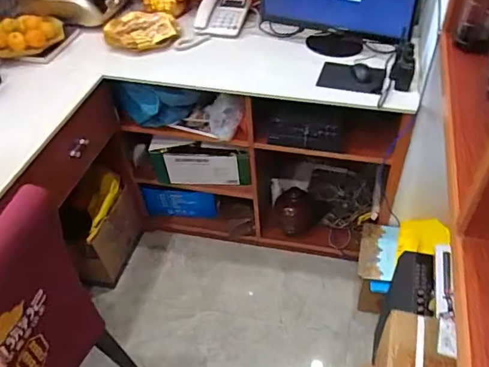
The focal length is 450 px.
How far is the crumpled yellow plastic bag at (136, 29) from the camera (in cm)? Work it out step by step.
Endpoints: (102, 31), (179, 31)
Actual size ≈ 26.1 cm
Size in pixels = 179 - 102 = 77 px
Distance from the camera = focal length · actual size / size in pixels = 450 · 26.1 / 77 = 152.5 cm
